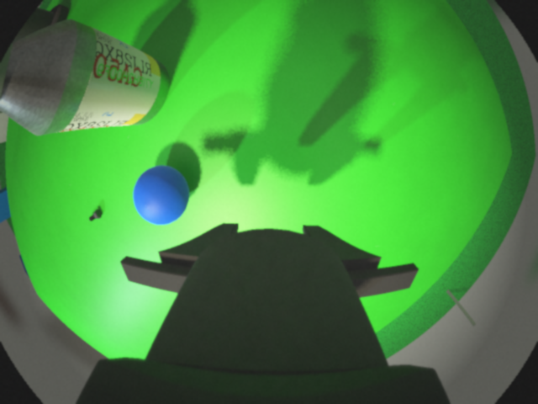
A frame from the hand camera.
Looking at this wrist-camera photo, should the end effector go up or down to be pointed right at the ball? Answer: up
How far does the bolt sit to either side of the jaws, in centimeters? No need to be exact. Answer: 18 cm left
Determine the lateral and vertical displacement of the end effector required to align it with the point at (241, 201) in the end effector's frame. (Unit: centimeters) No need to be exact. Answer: 2 cm left, 0 cm up
